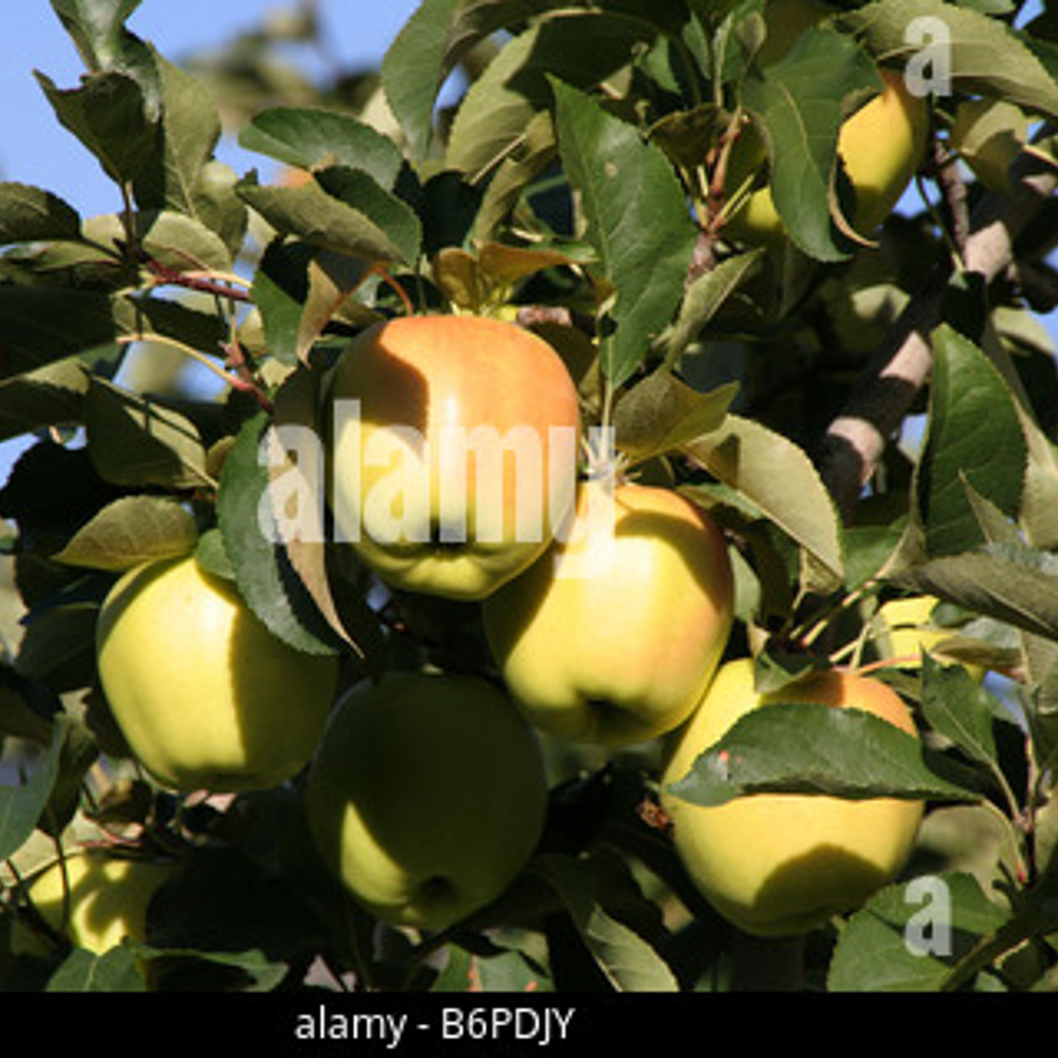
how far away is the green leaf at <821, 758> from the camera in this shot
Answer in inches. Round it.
29 inches or so.
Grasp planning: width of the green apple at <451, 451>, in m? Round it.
Best guess: 0.07 metres.
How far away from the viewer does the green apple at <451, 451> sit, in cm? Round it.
74 centimetres.
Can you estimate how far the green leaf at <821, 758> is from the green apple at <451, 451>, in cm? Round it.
It's about 14 centimetres.
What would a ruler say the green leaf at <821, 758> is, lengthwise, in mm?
That's around 78 millimetres.
